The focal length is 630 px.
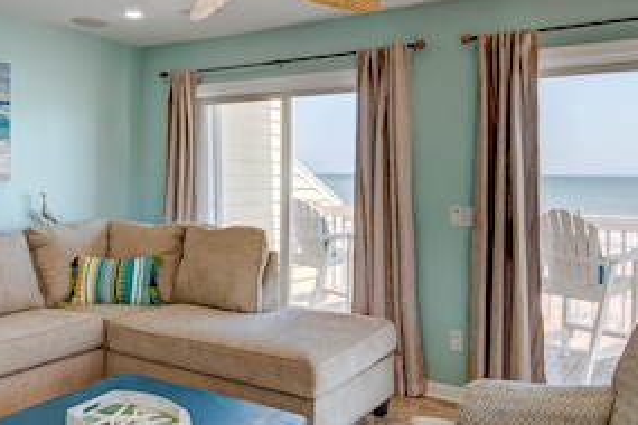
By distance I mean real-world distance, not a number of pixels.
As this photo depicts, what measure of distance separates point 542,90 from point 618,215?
0.81 metres

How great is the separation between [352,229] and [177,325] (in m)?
1.44

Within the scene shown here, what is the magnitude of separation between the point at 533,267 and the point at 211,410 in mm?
2086

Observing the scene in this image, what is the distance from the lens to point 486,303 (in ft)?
12.5

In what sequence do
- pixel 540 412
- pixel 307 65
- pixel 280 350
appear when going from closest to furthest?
1. pixel 540 412
2. pixel 280 350
3. pixel 307 65

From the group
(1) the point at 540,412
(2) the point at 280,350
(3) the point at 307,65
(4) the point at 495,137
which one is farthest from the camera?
(3) the point at 307,65

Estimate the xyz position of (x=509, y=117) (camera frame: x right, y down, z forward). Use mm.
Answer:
(1046, -548, 3681)

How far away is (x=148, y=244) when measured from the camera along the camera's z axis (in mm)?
4155

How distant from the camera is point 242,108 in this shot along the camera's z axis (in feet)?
16.1

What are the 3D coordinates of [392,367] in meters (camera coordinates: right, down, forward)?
(0.39, 0.86, 3.70)

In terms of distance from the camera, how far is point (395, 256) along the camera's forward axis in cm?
408

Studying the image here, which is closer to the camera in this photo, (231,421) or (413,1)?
(231,421)

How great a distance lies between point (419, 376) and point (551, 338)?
0.81 meters

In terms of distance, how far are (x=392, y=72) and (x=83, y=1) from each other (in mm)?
1990

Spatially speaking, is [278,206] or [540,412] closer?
[540,412]

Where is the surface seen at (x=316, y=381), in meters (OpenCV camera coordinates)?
(-0.03, 0.75, 2.91)

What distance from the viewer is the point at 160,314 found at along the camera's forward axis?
3.66m

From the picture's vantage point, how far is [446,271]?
13.2 feet

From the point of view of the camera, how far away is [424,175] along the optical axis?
160 inches

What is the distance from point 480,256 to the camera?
381cm

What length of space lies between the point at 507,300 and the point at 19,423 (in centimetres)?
264

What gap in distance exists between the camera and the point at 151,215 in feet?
17.1

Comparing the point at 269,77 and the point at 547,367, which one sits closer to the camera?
the point at 547,367
